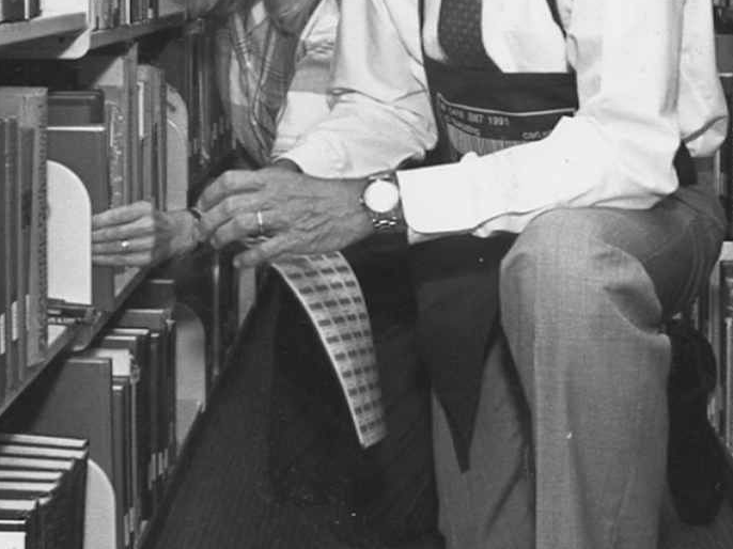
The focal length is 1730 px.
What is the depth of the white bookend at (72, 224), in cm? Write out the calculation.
Endpoints: (69, 169), (68, 304)
Real span ≈ 14.5 cm
Apparent span = √((69 − 68)² + (304 − 169)²) = 135 px
Distance from the camera = focal length × real span ÷ apparent span = 1730 × 14.5 ÷ 135 = 185.8 cm
